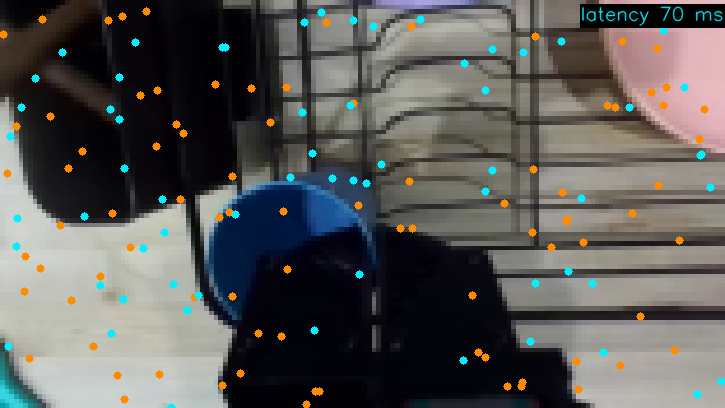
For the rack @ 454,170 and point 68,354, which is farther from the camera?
point 68,354
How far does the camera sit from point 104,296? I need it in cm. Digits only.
33.4
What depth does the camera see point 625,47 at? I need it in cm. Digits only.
23.8
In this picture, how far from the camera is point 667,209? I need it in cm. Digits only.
28.1
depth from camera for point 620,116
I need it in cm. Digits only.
27.4
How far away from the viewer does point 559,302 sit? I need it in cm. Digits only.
29.9
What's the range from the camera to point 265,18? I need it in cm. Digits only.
28.5
